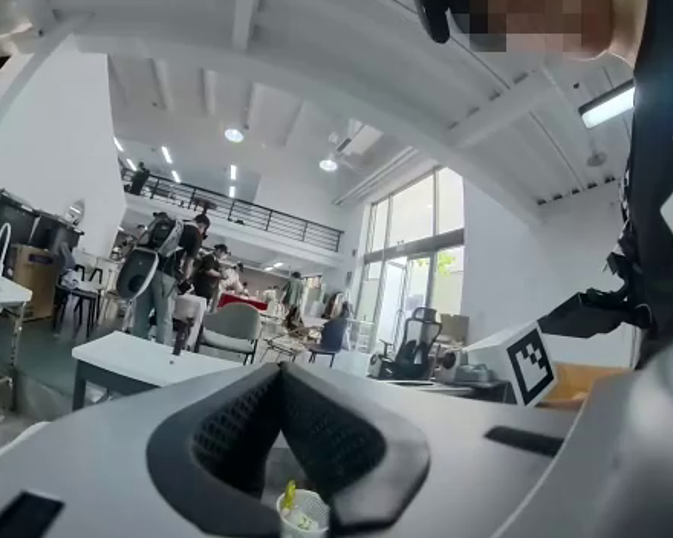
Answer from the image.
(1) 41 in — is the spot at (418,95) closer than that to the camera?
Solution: no
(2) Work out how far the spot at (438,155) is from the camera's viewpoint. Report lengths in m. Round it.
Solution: 1.96 m.
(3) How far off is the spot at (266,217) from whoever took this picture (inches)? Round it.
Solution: The camera is 244 in from the spot at (266,217).
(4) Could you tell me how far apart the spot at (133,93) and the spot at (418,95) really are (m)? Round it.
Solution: About 7.01 m.
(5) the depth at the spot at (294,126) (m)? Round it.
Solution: 5.26 m.
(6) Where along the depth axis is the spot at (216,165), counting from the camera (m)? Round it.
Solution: About 5.54 m from the camera.
